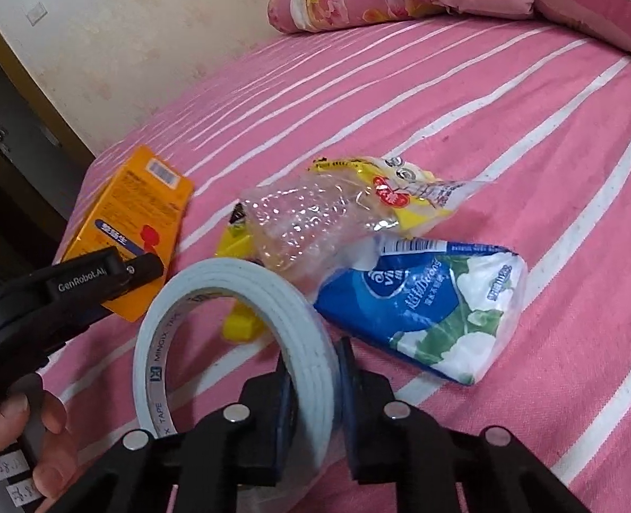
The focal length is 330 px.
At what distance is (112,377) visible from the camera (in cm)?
18.6

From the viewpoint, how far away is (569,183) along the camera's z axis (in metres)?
0.14

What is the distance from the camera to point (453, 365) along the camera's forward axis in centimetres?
9.9

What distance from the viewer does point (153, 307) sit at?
131 millimetres

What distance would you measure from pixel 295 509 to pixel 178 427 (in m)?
0.08

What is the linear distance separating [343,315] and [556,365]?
0.289 feet

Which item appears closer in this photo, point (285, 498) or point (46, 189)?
point (285, 498)

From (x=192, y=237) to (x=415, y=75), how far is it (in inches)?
10.52

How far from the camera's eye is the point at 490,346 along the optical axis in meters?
0.10

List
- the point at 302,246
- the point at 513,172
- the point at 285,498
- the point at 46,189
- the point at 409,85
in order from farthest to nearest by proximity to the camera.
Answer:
the point at 46,189 > the point at 409,85 > the point at 513,172 > the point at 302,246 > the point at 285,498

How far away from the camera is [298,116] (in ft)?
1.05

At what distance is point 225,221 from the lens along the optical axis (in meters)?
0.24

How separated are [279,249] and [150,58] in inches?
56.06

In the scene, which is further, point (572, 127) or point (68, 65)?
point (68, 65)

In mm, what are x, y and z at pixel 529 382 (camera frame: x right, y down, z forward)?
(79, 46, 96)

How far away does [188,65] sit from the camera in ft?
3.83

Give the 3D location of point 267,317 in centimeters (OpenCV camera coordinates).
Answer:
(-1.6, 2.0, 10.8)

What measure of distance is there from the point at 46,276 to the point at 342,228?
0.412 feet

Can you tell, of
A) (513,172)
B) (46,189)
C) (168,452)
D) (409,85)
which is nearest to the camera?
(168,452)

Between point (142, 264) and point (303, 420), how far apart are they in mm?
143

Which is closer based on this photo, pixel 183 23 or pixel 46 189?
pixel 183 23

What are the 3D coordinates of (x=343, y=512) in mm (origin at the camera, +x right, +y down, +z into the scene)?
(10, 94, 94)

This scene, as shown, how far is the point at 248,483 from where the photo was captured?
0.06m
